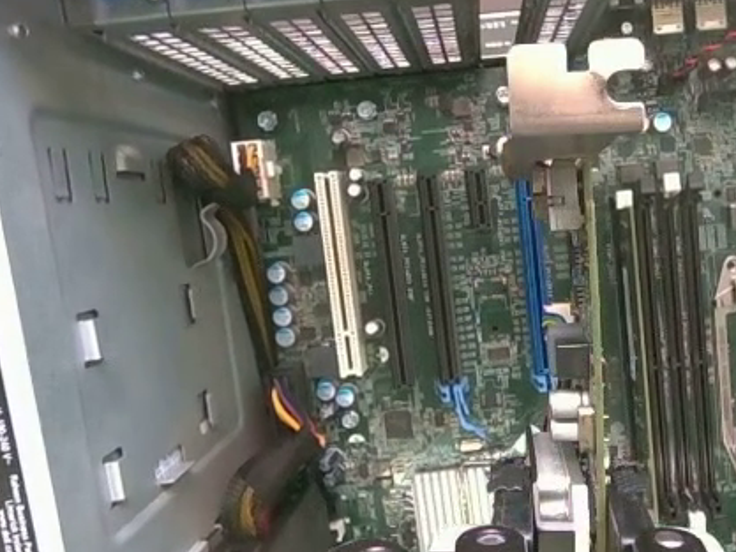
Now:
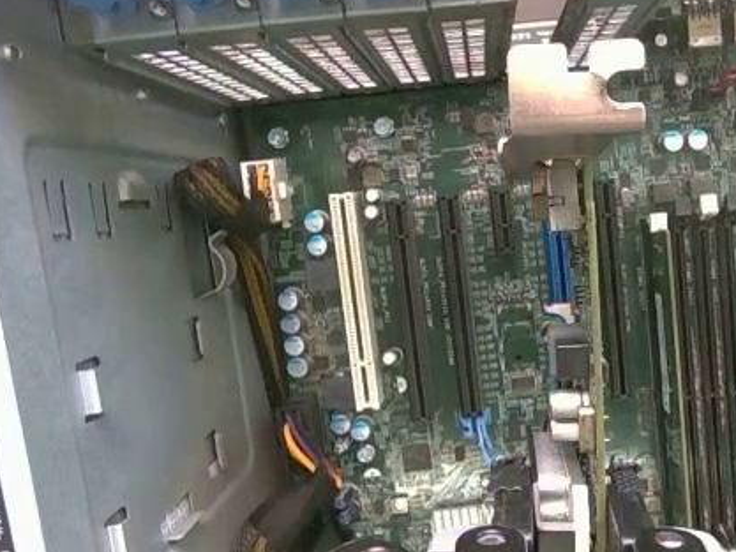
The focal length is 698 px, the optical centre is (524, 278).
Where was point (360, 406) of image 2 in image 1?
[344, 373]
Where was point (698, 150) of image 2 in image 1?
[663, 132]
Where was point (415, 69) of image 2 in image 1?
[394, 54]
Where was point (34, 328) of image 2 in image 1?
[39, 278]
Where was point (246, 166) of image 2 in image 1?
[236, 146]
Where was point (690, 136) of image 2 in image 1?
[656, 119]
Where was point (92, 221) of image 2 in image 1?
[92, 187]
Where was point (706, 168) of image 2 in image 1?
[672, 149]
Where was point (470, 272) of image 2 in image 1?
[448, 247]
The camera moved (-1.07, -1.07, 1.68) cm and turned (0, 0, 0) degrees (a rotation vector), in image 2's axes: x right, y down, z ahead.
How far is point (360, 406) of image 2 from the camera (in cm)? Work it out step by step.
Same point in image 1: (344, 373)
Lens distortion: small
With the camera's turn undone = (344, 373) rotated by (0, 0, 0) degrees = (344, 373)
Parallax in y = 373 − 406 = -33 px
Pixels from centre = 373 − 278 = 95 px
Depth = (focal length × move down − pixels from centre × move ahead) / parallax = (698 × (-1.07) − 95 × 1.68) / (-33) = (-746.86 − 159.6) / (-33) = -906.46 / (-33) = 27.5 cm
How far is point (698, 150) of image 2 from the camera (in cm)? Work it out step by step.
Same point in image 1: (663, 132)
Lens distortion: small
With the camera's turn undone = (663, 132) rotated by (0, 0, 0) degrees = (663, 132)
Parallax in x = 663 − 698 = -35 px
Pixels from centre = 663 − 524 = 139 px
Depth = (focal length × move right − pixels from centre × move ahead) / parallax = (698 × (-1.07) − 139 × 1.68) / (-35) = (-746.86 − 233.52) / (-35) = -980.38 / (-35) = 28.0 cm
